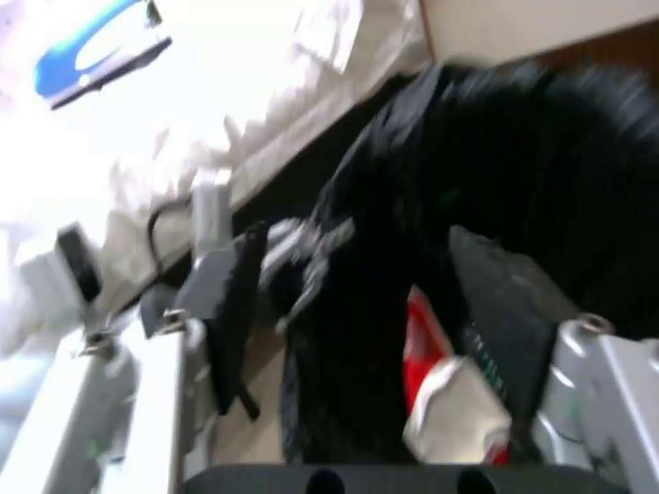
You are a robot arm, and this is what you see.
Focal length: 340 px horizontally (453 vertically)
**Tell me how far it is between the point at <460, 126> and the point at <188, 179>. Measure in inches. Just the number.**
18.0

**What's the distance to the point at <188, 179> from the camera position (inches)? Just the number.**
21.7

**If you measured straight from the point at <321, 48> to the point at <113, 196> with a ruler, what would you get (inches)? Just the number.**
15.2

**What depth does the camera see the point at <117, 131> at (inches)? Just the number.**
19.6

